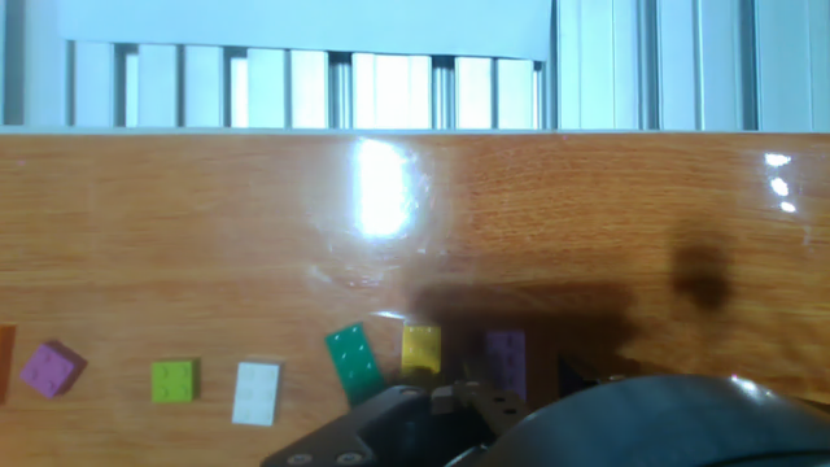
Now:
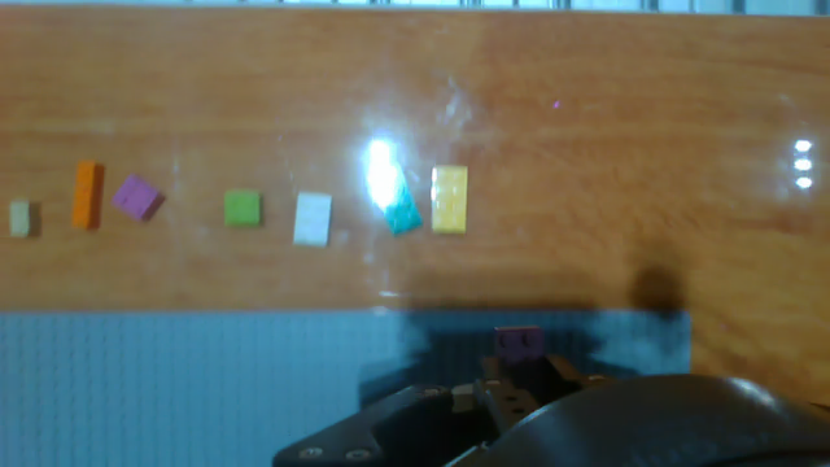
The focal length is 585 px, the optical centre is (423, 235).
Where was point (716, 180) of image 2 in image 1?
[736, 326]
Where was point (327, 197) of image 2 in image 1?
[274, 366]
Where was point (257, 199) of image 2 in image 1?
[190, 368]
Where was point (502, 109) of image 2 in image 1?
[482, 249]
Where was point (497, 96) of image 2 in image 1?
[475, 234]
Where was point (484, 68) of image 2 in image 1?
[459, 201]
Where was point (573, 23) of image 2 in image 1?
[562, 148]
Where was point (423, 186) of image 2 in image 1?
[389, 347]
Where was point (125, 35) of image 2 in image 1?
[38, 175]
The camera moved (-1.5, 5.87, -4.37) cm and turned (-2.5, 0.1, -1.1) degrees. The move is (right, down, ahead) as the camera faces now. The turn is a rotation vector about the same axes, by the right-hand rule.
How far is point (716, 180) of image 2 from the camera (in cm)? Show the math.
In image 1: (736, 326)
Lens distortion: small
Without the rotation = (736, 326) rotated by (2.5, -0.1, 1.1) degrees = (731, 306)
Shift in y = 306 − 180 = 126 px
Pixels from centre = 306 − 235 = 71 px
Depth = (focal length × move down − pixels from centre × move ahead) ÷ shift = (585 × 5.87 − 71 × (-4.37)) ÷ 126 = (3433.95 − (-310.27)) ÷ 126 = 3744.22 ÷ 126 = 29.7 cm
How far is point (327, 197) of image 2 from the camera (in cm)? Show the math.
In image 1: (274, 366)
Lens distortion: small
Without the rotation = (274, 366) rotated by (2.5, -0.1, 1.1) degrees = (272, 337)
Shift in y = 337 − 197 = 140 px
Pixels from centre = 337 − 235 = 102 px
Depth = (focal length × move down − pixels from centre × move ahead) ÷ shift = (585 × 5.87 − 102 × (-4.37)) ÷ 140 = (3433.95 − (-445.74)) ÷ 140 = 3879.69 ÷ 140 = 27.7 cm
